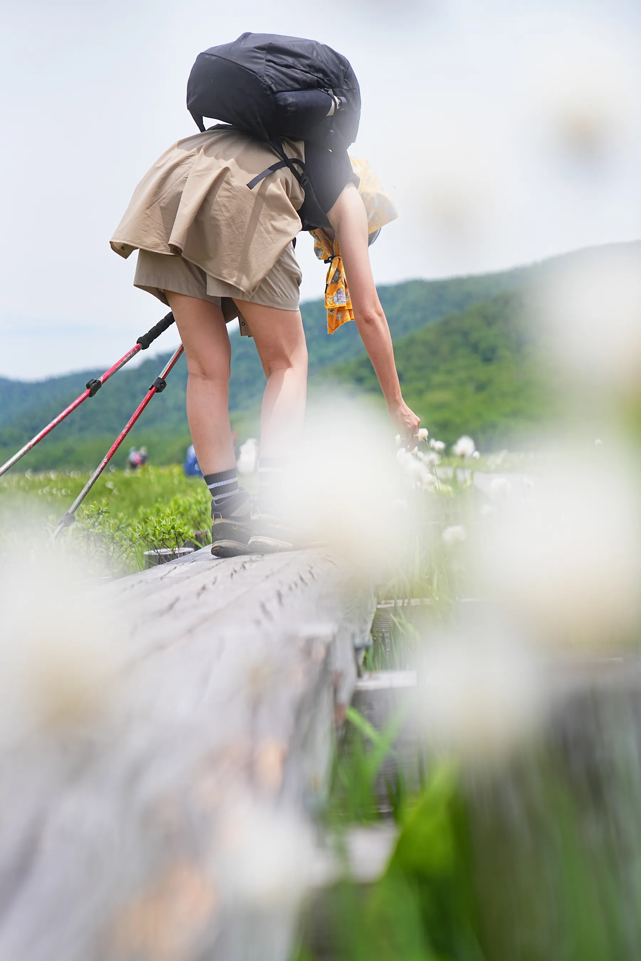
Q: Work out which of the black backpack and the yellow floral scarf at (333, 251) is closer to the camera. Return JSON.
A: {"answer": "black backpack"}
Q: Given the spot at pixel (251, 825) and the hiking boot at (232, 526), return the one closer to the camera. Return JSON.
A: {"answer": "spot at pixel (251, 825)"}
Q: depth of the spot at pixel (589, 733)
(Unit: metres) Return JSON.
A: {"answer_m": 1.21}
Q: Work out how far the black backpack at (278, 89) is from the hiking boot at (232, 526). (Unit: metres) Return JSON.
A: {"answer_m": 0.99}
